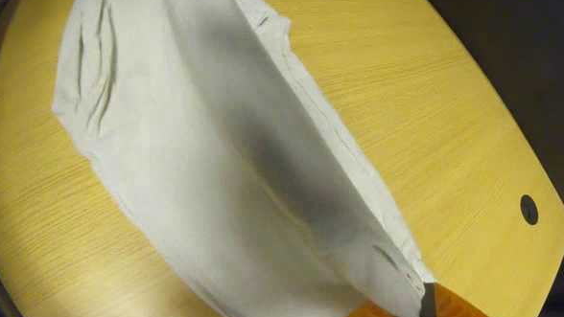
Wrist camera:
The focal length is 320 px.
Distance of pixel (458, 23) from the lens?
440 mm.

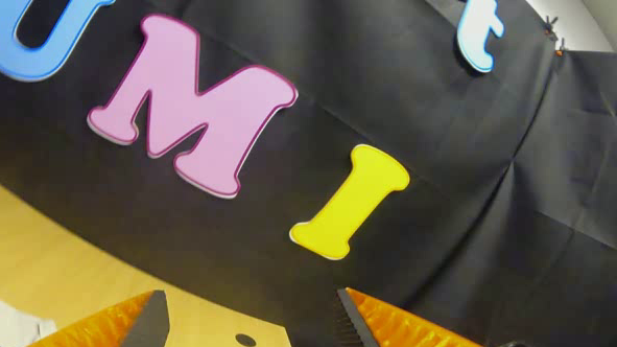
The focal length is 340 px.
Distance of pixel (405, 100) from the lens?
722 mm.

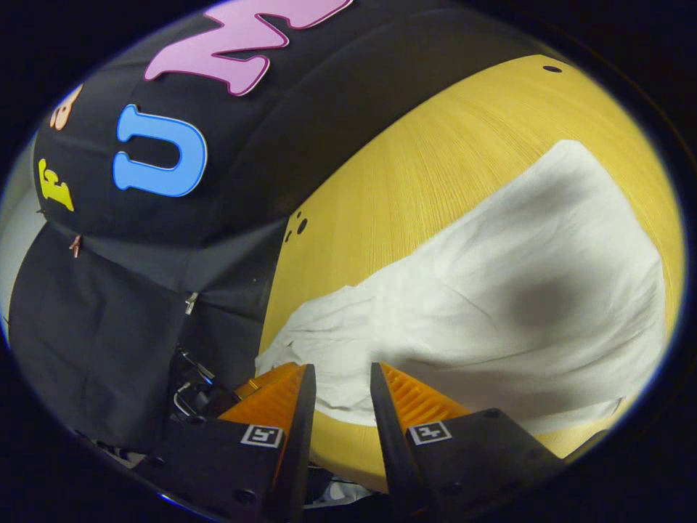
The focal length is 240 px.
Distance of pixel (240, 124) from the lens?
396 mm.

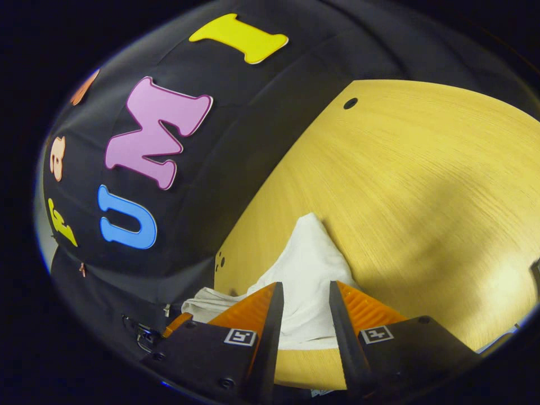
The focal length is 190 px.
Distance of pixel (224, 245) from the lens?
864 mm.

